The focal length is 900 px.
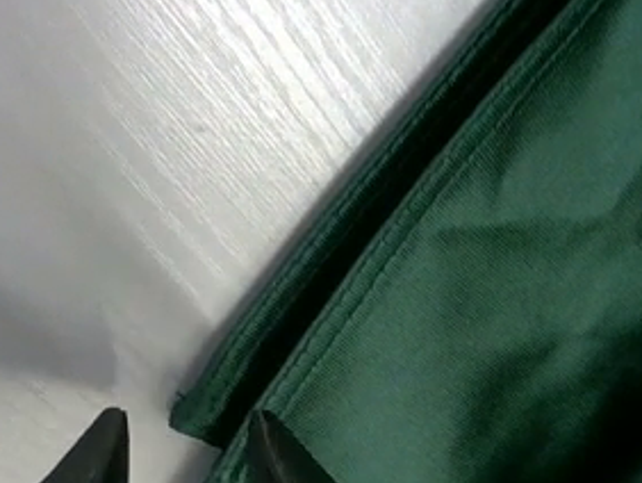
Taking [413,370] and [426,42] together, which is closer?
[426,42]

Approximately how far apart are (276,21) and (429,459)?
92 millimetres

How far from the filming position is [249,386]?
6.34 inches

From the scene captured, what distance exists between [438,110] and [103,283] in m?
0.062

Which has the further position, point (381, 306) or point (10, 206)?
point (381, 306)

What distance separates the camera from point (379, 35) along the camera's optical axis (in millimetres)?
144

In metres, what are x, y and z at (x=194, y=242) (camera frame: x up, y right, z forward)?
(0.000, -0.021, 0.149)

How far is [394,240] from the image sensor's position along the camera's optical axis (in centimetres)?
15.6

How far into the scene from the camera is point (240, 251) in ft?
0.499

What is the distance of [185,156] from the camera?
14.2cm

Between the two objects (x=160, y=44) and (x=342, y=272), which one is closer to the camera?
(x=160, y=44)

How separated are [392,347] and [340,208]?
0.097 ft

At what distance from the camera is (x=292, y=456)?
12.0 cm

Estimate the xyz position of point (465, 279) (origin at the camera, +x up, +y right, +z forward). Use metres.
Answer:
(-0.007, 0.025, 0.165)

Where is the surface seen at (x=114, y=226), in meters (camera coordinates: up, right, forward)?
(0.002, -0.033, 0.143)

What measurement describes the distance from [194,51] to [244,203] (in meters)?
0.027

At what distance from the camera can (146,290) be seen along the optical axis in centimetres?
14.9

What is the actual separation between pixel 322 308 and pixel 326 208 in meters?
0.017

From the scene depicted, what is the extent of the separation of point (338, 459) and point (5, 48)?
0.097 m

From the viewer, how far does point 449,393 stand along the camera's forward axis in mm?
174

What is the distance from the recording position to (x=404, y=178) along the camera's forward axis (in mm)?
155
